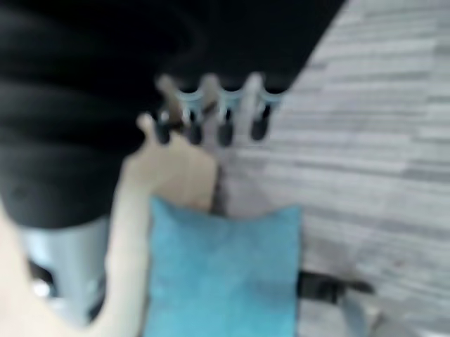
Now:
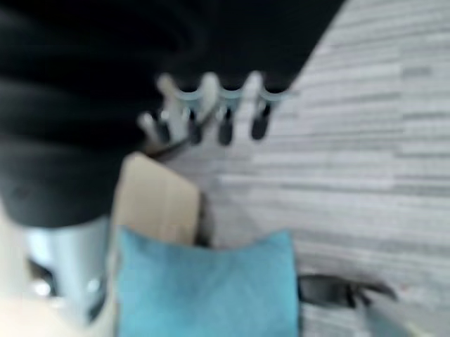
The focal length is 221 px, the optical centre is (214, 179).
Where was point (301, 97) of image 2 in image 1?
[325, 71]
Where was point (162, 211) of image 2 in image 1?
[182, 184]
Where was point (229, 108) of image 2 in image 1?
on the gripper
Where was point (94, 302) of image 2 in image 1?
on the gripper
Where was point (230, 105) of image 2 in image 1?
on the gripper
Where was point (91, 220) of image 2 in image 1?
on the gripper
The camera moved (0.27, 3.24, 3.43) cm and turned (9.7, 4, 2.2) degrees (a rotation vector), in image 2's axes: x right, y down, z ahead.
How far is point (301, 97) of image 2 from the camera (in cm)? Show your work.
Same point in image 1: (325, 71)
Lens distortion: small
Without the rotation = (325, 71) rotated by (-9.7, -4, -2.2) degrees = (297, 113)
Shift in y = 113 - 97 = 16 px
Pixels from centre = 113 - 179 = -66 px
Depth = (focal length * move down - pixels from centre * move ahead) / shift = (221 * 3.24 - (-66) * 3.43) / 16 = (716.04 - (-226.38)) / 16 = 942.42 / 16 = 58.9 cm
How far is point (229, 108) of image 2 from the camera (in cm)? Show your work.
Same point in image 1: it moves with the camera, so can't triangulate
Estimated depth ~ 13.7 cm
